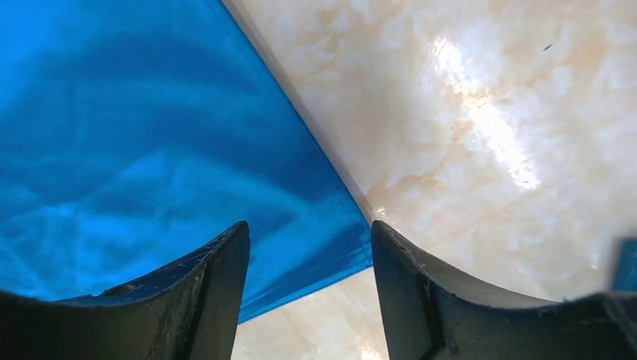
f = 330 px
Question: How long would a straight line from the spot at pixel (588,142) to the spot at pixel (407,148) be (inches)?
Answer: 3.1 inches

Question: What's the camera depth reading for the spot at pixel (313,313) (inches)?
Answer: 8.1 inches

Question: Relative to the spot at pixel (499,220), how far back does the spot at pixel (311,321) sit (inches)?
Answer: 1.9 inches

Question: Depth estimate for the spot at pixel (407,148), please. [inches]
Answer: 6.3 inches

